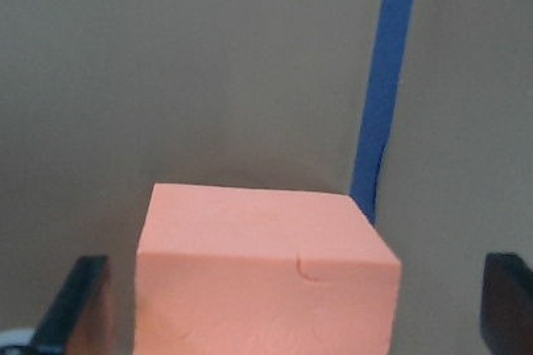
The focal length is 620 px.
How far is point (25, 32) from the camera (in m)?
0.187
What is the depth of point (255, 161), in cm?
19.9
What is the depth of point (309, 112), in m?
0.198
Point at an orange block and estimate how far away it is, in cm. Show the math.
Position in the image: (268, 288)
Edge pixels: (136, 310), (390, 326)
Apparent size = √((390 - 136)² + (326 - 310)²) = 255 px
True size ≈ 5.9 cm
Depth = focal length · true size / apparent size = 620 · 5.9 / 255 = 14.3 cm
